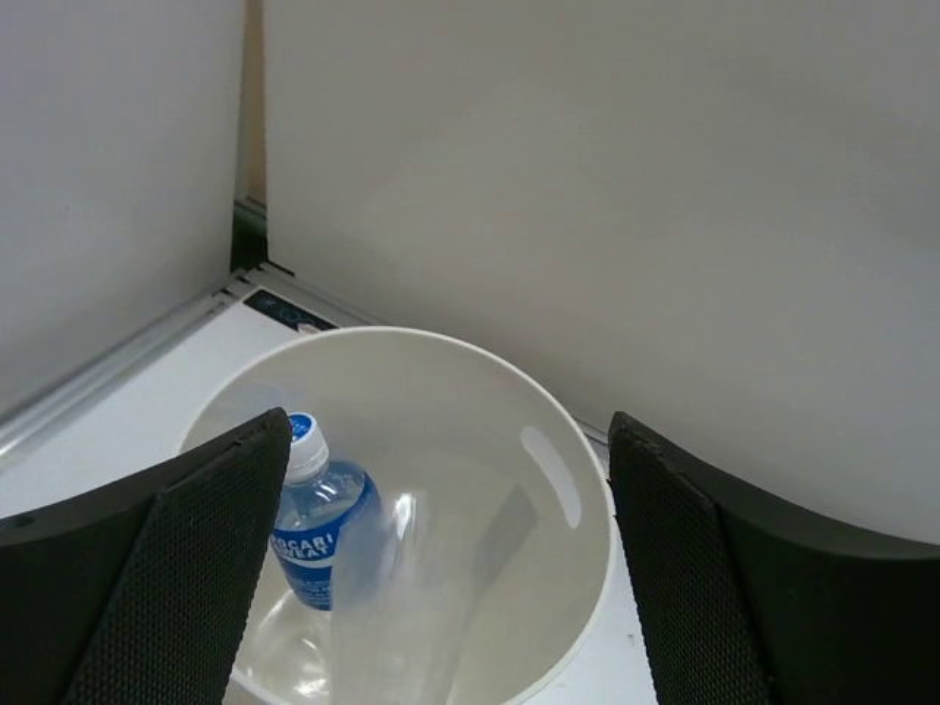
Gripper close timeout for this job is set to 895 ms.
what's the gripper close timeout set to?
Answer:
895 ms
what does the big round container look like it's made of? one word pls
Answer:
Plastic
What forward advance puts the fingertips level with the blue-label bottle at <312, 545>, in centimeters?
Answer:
Something like 3.0 cm.
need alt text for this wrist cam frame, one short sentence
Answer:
A gripper reaches over a white bowl holding a Pocari Sweat bottle.
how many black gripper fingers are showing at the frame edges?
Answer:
Two
